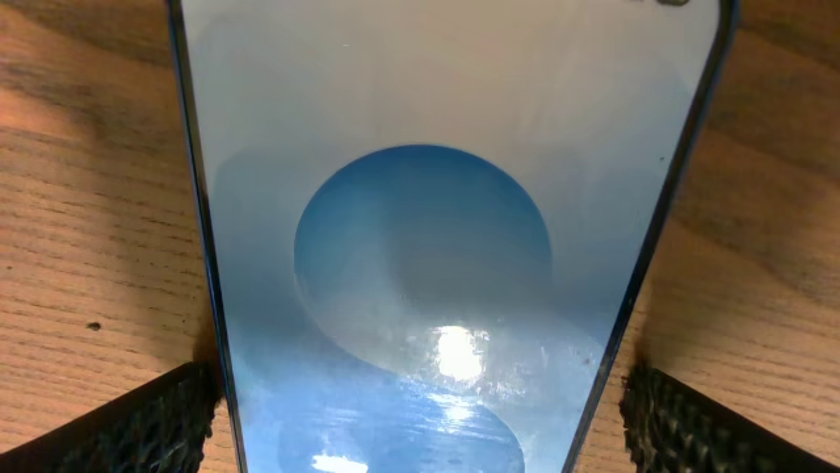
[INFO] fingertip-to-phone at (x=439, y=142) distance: 2.2 inches
